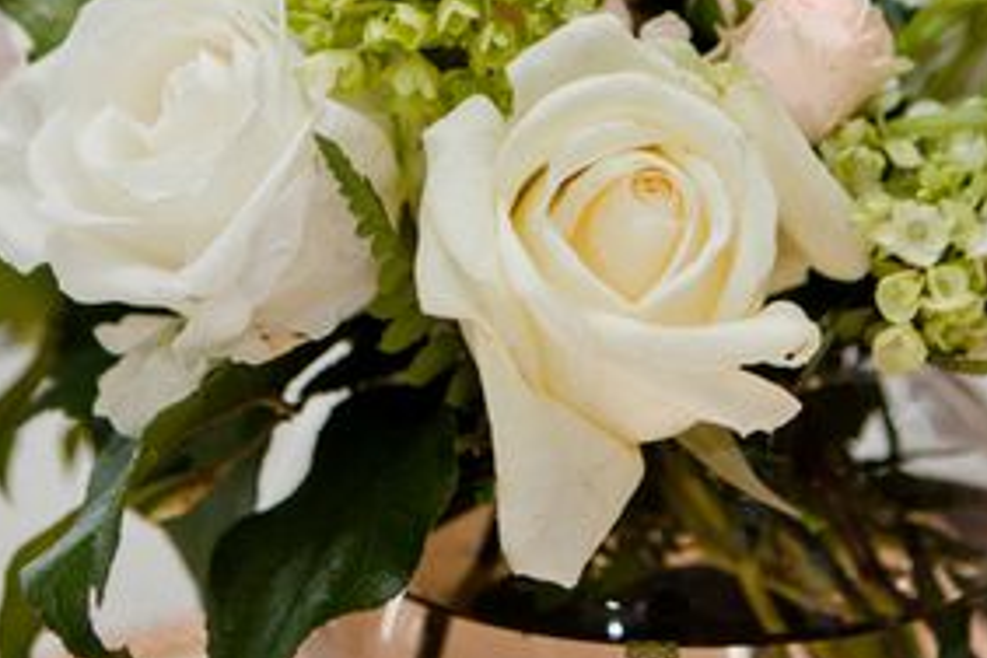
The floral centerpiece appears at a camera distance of 768 millimetres.
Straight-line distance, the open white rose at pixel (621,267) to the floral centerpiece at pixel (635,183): 15 millimetres.
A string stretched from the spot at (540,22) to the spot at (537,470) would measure 84 millimetres.
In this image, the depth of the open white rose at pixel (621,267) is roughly 764 millimetres.
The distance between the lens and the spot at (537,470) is 760 millimetres.
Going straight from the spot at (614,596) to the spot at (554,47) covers 125 millimetres.
